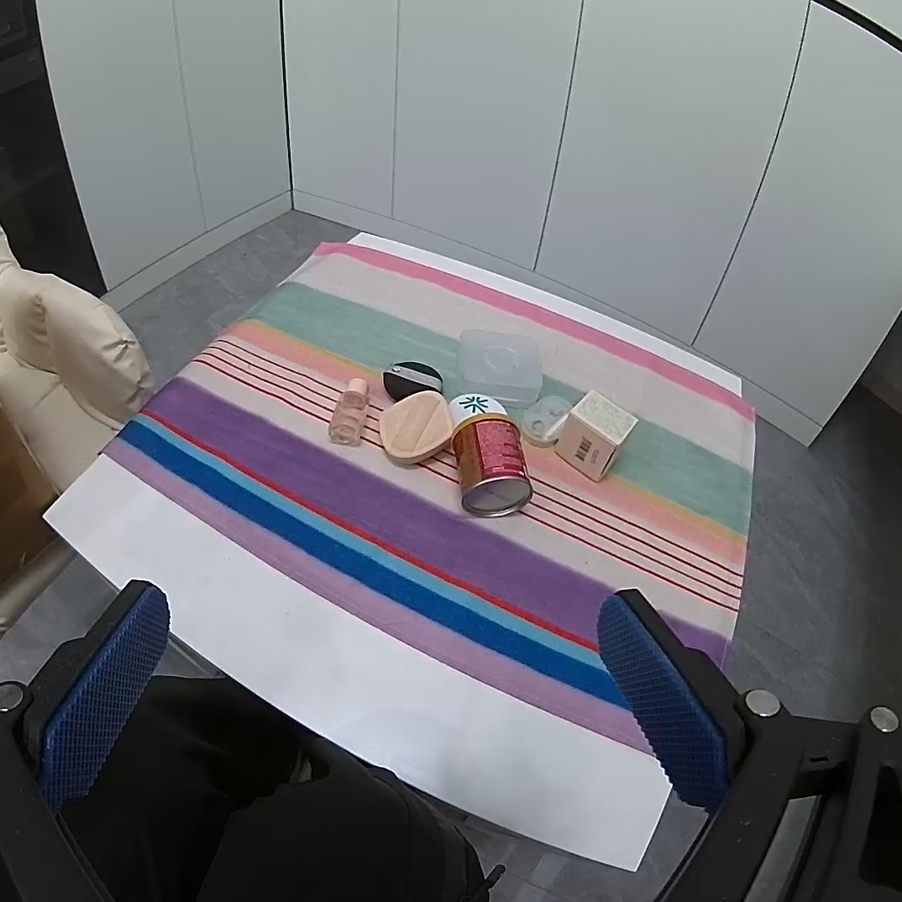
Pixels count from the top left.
Figure out whether the white table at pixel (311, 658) or the small pink bottle is nearer the camera.
The white table is closer to the camera.
Figure out whether the black round compact or the beige carton is nearer the camera.
The beige carton is closer to the camera.
Figure out whether the peach oval case or the red can is nearer the camera.
The red can is closer to the camera.
Before I do anything, I need to know how wide the peach oval case is. Give it in inches.
Somewhere near 2.4 in.
